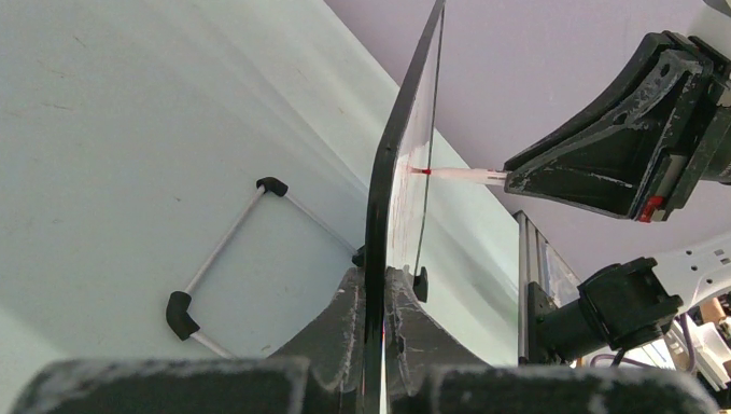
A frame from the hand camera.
1. Is the surface at <515, 113> at less than 50 centimetres from the camera? Return a boolean.
false
2. Is the surface at <73, 265> at less than 49 centimetres from the camera? Return a boolean.
true
3. Is the surface at <244, 206> at less than 78 centimetres from the camera? Return a boolean.
true
4. Is the surface at <354, 300> at less than 5 centimetres from the camera? Return a boolean.
false
5. Is the surface at <578, 121> at less than 12 centimetres from the camera? Return a boolean.
false
6. Is the surface at <355, 301> at less than 7.3 centimetres from the camera? Return a boolean.
false
